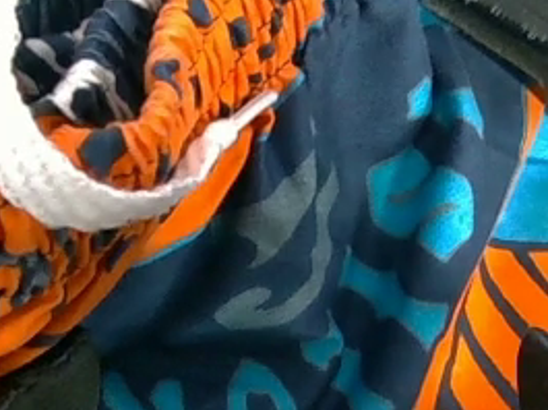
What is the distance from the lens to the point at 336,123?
134 mm

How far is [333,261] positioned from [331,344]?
15 millimetres

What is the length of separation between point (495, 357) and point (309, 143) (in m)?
0.068

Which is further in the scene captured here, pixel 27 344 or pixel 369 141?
pixel 369 141

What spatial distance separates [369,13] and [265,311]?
5.1cm

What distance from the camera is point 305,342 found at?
0.451 ft

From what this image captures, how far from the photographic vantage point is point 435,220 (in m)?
0.140

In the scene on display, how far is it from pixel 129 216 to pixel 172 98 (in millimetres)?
14

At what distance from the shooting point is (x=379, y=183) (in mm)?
143

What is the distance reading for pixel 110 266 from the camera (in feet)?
0.342

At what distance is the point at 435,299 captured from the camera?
14.1 cm

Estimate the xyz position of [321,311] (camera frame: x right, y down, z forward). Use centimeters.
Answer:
(0.8, 1.8, 13.7)

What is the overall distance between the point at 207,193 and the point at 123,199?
26 mm

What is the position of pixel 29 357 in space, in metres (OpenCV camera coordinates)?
(-0.031, 0.020, 0.104)

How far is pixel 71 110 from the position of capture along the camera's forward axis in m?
0.090

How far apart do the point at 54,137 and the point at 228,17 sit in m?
0.030

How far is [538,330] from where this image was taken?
14.5cm

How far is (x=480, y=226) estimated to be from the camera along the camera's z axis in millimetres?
144

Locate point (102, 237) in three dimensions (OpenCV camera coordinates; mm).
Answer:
(-20, 4, 98)
